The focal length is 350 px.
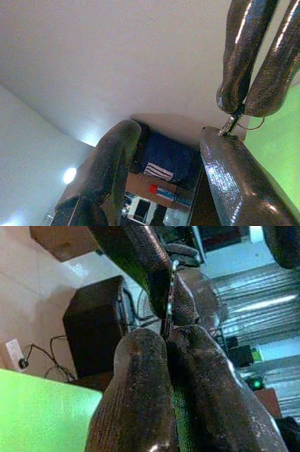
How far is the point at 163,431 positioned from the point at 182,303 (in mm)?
77

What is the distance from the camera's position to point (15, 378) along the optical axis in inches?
17.97

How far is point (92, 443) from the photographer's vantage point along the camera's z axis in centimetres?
6.2

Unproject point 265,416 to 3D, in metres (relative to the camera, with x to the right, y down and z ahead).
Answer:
(0.022, 0.015, 0.066)

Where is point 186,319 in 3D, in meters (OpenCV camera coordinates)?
(0.014, -0.008, 0.131)

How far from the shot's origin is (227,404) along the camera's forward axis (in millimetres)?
65

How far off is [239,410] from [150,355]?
0.023 meters

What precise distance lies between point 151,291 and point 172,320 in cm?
1.6

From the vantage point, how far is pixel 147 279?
4.96 inches

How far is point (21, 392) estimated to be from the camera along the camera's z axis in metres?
0.463

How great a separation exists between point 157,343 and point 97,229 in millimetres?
61

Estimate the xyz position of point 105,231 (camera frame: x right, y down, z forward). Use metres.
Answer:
(-0.017, -0.039, 0.123)

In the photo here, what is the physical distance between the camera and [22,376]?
18.52 inches

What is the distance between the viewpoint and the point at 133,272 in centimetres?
12.7

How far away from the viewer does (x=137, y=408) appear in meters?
0.063

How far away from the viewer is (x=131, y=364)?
76mm

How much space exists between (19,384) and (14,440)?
7.3cm

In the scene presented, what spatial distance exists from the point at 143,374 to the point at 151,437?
15mm
